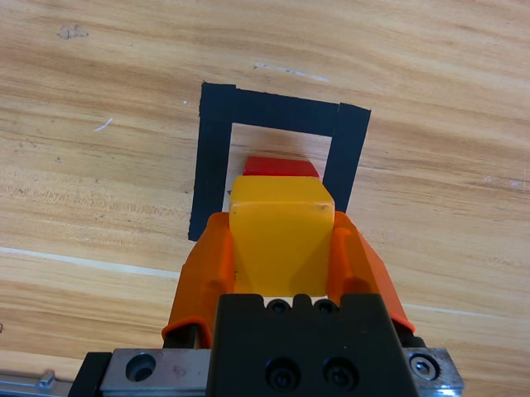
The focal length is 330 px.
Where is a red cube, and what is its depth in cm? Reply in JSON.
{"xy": [281, 168], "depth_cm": 18.7}
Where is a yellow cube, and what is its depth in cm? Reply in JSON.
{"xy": [281, 236], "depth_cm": 13.0}
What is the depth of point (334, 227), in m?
0.130
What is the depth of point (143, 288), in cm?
23.6
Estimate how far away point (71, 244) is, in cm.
22.5
